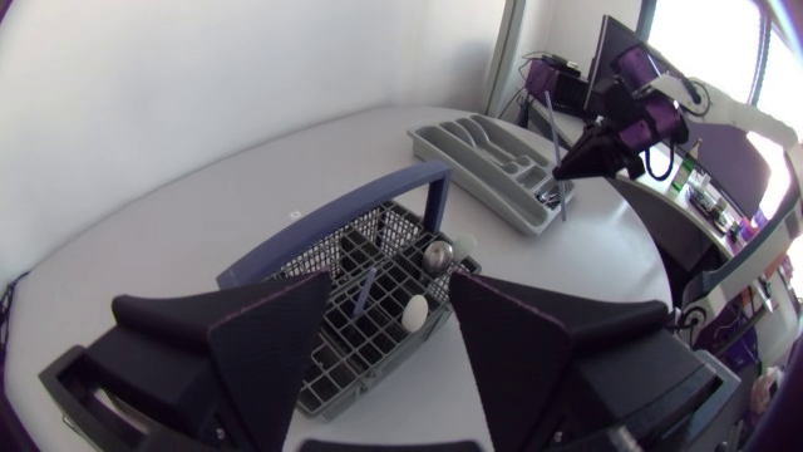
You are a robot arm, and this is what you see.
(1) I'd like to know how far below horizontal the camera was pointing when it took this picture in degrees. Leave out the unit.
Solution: 45
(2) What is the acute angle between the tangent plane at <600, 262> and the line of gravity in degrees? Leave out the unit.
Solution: 90
